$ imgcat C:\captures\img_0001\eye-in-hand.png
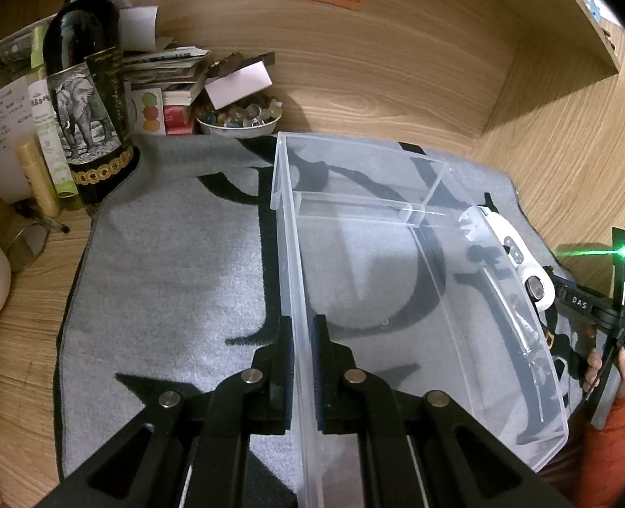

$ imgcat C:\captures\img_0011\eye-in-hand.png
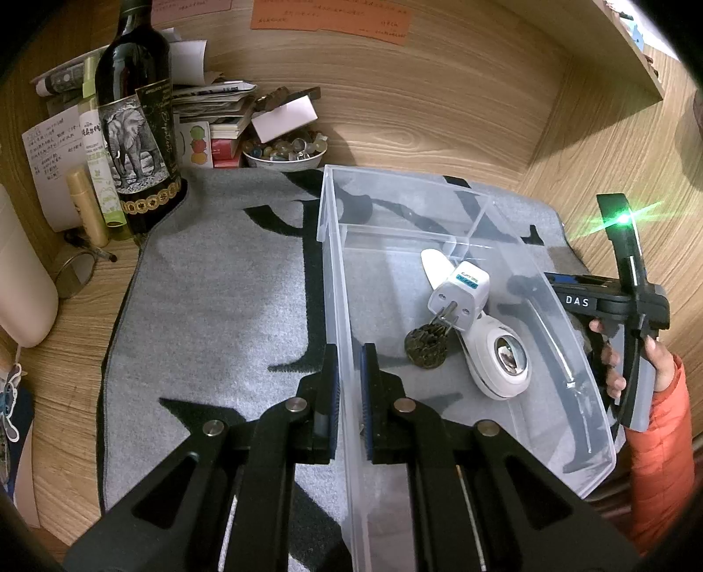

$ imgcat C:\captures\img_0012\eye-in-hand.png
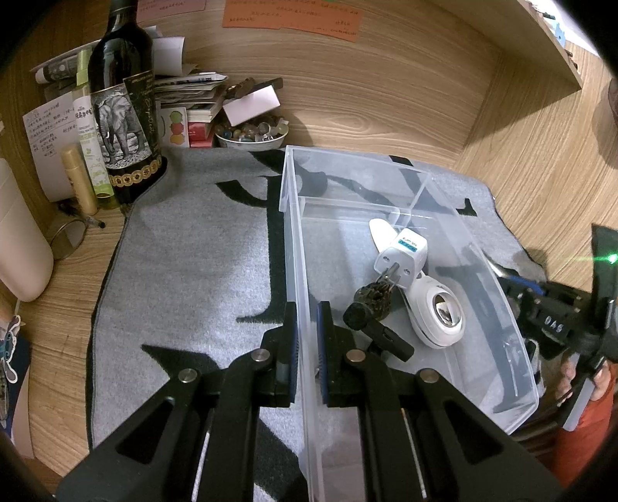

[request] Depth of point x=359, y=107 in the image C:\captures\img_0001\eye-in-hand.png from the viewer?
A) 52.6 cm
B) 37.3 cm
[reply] B
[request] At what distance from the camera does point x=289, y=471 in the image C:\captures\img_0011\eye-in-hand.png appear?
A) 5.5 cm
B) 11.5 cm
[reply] A
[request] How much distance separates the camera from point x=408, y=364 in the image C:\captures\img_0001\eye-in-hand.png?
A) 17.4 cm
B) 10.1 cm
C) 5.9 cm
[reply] A
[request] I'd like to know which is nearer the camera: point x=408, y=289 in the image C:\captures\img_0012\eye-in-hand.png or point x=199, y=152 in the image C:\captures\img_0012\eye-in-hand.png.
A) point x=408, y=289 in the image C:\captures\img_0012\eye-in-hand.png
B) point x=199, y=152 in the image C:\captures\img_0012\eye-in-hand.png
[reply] A
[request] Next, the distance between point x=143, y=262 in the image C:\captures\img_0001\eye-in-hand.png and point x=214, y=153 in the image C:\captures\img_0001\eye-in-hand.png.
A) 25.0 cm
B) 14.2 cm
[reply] B
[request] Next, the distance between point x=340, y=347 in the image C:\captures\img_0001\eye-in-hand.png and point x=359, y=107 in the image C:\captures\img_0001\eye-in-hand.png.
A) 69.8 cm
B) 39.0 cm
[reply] B
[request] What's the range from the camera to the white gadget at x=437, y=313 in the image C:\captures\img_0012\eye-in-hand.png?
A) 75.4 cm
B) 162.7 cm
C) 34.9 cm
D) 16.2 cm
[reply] D
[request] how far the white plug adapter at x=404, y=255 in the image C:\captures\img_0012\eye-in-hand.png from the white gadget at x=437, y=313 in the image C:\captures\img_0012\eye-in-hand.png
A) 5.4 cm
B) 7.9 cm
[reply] A
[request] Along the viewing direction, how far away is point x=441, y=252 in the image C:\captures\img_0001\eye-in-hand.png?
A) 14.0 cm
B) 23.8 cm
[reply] B
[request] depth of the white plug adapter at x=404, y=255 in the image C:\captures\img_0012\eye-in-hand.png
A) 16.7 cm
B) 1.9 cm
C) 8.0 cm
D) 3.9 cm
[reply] A
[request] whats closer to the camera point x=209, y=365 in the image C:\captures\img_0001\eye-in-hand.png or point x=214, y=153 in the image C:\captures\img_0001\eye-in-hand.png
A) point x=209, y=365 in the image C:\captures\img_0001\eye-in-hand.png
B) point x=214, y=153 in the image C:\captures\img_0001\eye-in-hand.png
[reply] A
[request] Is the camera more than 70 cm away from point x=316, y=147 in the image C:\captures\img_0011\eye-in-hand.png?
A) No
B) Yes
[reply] A
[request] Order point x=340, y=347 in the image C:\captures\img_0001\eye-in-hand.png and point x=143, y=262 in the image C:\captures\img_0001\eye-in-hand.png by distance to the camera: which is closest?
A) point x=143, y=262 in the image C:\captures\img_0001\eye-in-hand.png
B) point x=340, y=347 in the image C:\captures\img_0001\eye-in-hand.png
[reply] B
